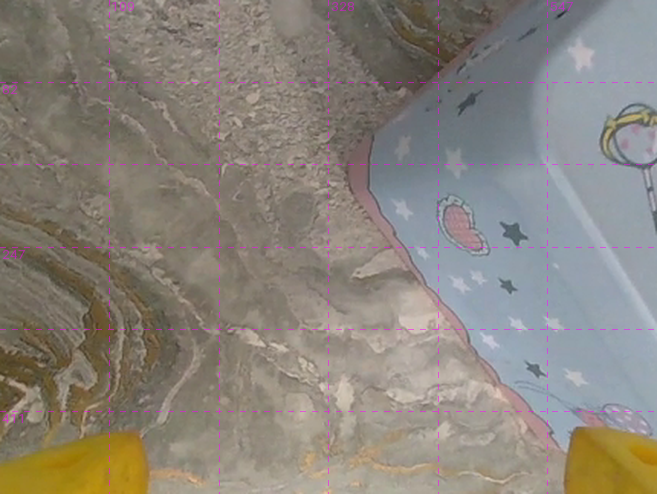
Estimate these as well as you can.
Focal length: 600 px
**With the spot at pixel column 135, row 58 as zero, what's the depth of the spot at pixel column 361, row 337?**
That's about 0.02 m.

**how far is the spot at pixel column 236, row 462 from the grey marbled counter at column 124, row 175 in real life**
Around 0.08 m.

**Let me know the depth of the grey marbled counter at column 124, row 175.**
The camera is 0.14 m from the grey marbled counter at column 124, row 175.

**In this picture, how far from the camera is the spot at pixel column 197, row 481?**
Approximately 0.15 m.

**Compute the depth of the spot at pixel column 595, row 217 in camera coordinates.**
Looks like 0.11 m.

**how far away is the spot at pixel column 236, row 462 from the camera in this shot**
Somewhere near 0.15 m.

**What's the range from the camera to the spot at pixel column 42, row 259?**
Approximately 0.14 m.

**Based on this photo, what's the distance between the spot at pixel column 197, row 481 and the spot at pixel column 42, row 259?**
0.06 m or so.

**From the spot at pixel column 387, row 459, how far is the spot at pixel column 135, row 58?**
About 0.13 m.

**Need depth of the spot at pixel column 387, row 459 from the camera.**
The depth is 0.17 m.

